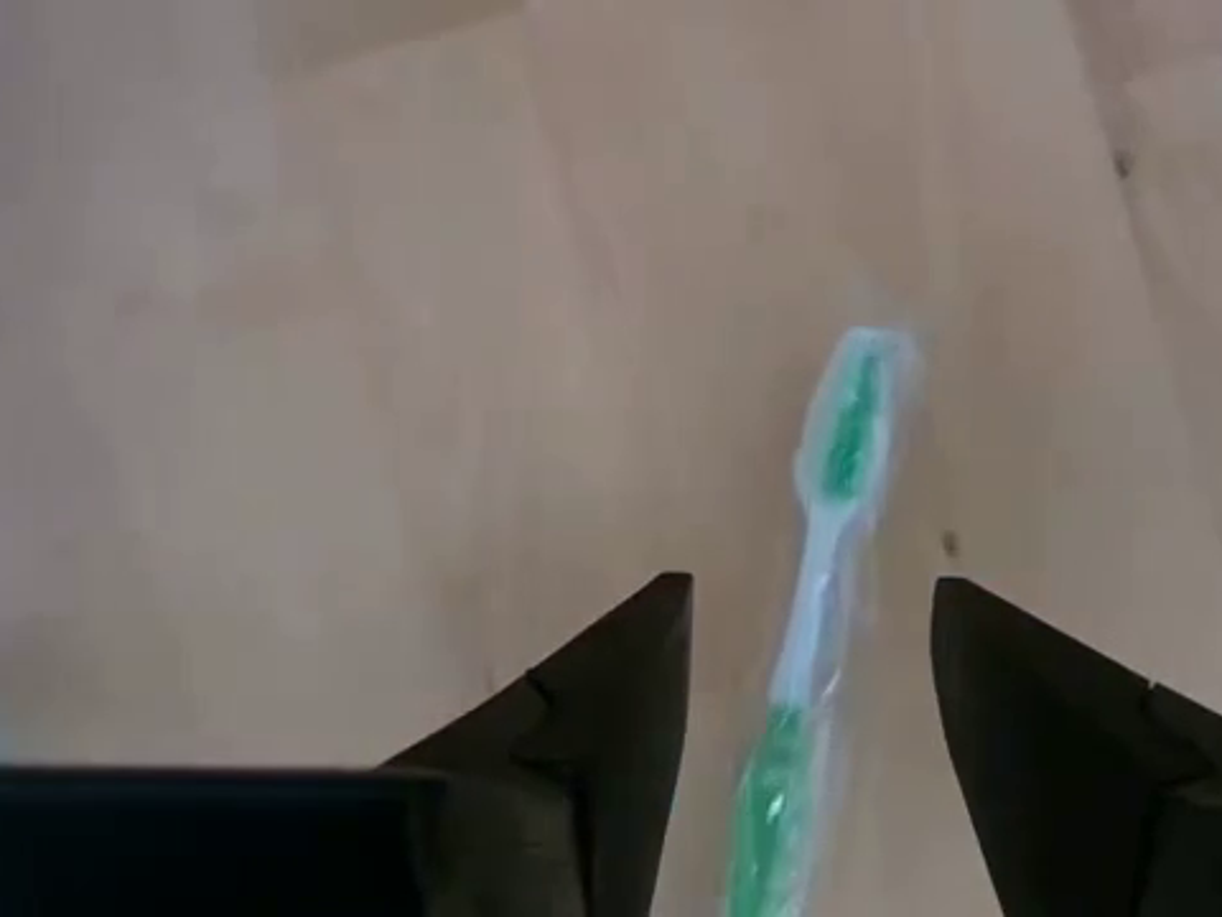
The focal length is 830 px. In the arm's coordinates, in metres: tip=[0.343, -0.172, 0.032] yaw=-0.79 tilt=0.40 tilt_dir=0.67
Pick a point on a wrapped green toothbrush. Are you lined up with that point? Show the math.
Wrapped green toothbrush: at (821, 551)
Spot straight below the gripper: (782, 583)
Offset right in the image ~ 0.007 m
Offset up in the image ~ 0.006 m
Image right, in the arm's axes = (cos(yaw), sin(yaw)) = (cos(-0.79), sin(-0.79)) = (0.704, -0.710)
Image up, in the arm's axes = (-sin(yaw), cos(yaw)) = (0.710, 0.704)
Move = offset right * image right + offset up * image up = 0.007 * (0.704, -0.710) + 0.006 * (0.710, 0.704) = (0.009, -0.001) m
Goal = tip + move = (0.343, -0.172) + (0.009, -0.001) = (0.352, -0.173) m
Distance to move = sqrt(0.009**2 + (-0.001)**2) = 0.009 m
Lined up (within 0.02 m)? 0.009 < 0.02, so yes
